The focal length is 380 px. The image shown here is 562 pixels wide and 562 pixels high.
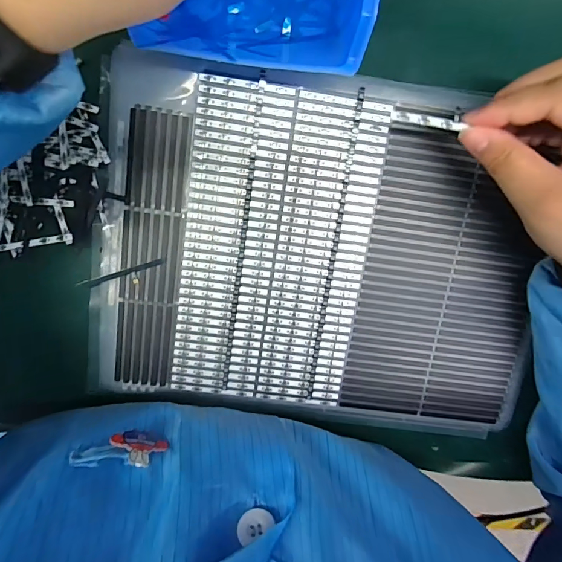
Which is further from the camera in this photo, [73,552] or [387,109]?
[387,109]

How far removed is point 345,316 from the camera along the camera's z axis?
0.270 metres

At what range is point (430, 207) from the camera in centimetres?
25.8

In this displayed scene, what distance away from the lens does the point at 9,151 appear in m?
0.160

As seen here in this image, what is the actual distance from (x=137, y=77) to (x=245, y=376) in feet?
0.687

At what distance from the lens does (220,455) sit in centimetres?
21.7

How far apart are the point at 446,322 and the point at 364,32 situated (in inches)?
7.60

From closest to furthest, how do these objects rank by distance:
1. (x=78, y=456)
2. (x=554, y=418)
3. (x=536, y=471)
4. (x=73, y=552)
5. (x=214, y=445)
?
(x=73, y=552) → (x=78, y=456) → (x=214, y=445) → (x=554, y=418) → (x=536, y=471)

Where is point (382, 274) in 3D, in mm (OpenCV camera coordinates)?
(71, -4, 265)

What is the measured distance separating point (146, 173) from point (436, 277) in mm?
208

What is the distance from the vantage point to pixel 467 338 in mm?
278

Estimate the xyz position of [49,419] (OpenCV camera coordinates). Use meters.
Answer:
(-0.149, 0.089, 0.245)

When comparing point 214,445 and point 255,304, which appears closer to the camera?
point 214,445

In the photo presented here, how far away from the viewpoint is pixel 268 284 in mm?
262

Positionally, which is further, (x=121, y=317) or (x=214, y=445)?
(x=121, y=317)

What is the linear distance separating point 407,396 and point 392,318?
0.064 meters

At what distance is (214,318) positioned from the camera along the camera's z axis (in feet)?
0.871

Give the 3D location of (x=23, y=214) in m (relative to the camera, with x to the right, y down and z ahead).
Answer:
(-0.169, -0.044, 0.248)

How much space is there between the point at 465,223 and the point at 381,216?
0.191ft

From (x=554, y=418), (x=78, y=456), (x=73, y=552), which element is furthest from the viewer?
(x=554, y=418)

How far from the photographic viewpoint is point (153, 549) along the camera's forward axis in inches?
6.85

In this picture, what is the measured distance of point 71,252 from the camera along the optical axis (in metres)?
0.255

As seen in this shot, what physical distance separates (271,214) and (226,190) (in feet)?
0.110
